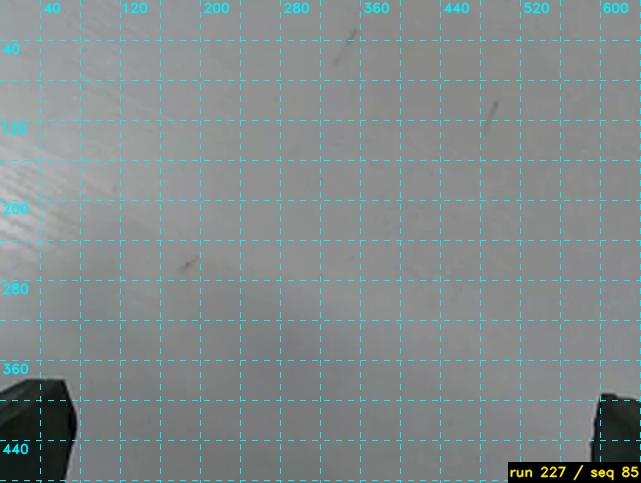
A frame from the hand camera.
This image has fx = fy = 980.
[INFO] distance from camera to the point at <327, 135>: 37.4 centimetres
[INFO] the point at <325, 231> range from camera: 37.2 centimetres
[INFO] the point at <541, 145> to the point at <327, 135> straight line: 8.9 centimetres
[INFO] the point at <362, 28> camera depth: 37.9 centimetres
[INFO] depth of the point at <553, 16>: 39.9 centimetres
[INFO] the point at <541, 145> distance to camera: 39.6 centimetres
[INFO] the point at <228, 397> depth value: 36.1 centimetres
